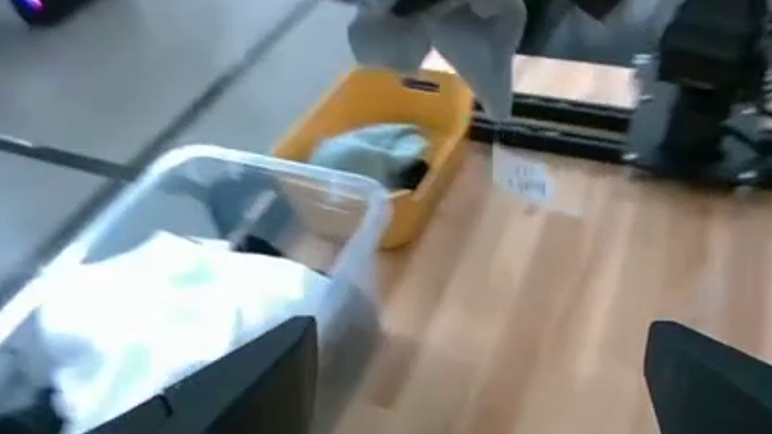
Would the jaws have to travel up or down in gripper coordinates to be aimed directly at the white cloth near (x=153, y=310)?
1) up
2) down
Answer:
2)
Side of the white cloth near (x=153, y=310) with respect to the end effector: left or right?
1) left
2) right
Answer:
1)
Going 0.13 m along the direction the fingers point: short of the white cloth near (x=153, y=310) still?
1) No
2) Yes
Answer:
2)
